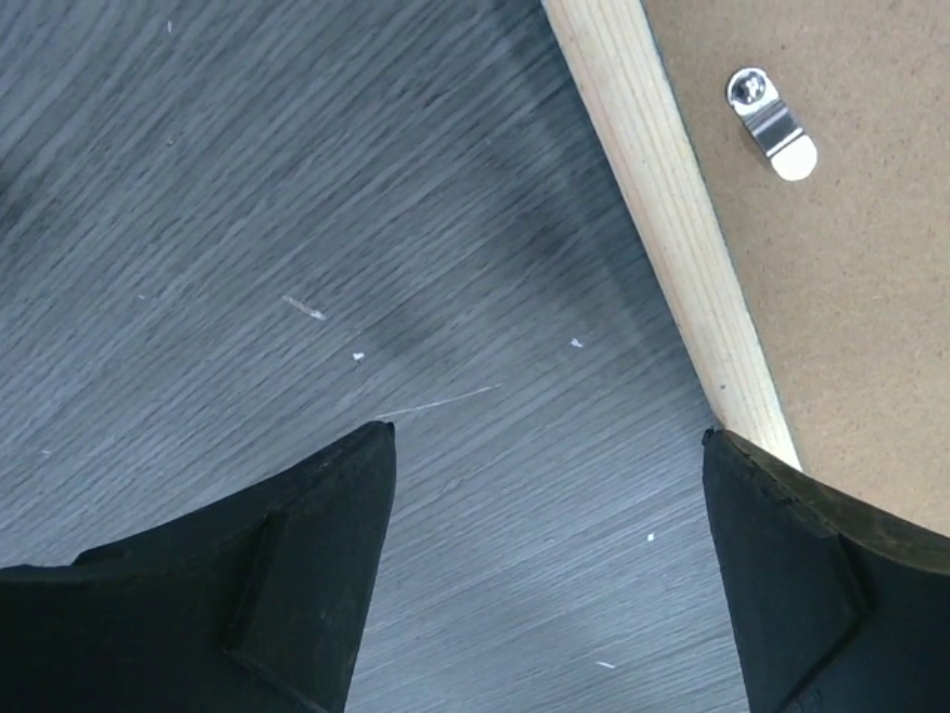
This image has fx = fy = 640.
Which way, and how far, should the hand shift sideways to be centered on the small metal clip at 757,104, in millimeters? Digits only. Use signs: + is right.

+41

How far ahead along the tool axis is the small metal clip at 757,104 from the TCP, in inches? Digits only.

1.4

